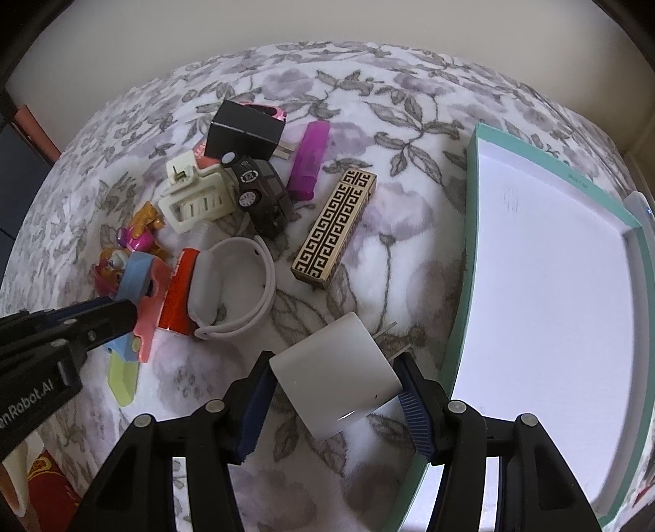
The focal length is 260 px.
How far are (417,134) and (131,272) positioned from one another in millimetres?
233

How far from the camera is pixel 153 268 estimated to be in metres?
0.129

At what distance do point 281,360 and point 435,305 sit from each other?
0.089 m

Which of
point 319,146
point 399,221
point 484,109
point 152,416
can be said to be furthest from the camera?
point 484,109

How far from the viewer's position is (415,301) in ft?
0.450

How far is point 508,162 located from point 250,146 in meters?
0.203

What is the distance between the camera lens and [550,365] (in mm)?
108

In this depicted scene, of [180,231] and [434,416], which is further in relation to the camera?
[180,231]

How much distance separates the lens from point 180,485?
0.330ft

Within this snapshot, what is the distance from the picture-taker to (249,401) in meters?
0.078

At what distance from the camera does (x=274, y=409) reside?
0.397 feet

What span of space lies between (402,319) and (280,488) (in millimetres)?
119

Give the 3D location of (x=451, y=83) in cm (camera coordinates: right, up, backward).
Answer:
(14.6, 22.5, -22.8)

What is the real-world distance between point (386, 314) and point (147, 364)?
16.0cm

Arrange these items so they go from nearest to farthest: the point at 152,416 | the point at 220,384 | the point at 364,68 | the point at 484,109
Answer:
the point at 152,416
the point at 220,384
the point at 484,109
the point at 364,68

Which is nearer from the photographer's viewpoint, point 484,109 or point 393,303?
point 393,303

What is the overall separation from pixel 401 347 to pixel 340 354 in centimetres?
4.7

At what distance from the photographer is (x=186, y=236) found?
0.564ft

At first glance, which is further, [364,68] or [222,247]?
[364,68]

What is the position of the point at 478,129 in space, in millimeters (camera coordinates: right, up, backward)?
(115, 109, -156)

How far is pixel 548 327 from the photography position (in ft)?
0.385

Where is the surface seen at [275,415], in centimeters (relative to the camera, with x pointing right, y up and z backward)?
(-2.8, -7.9, -11.9)

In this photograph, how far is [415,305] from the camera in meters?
0.136
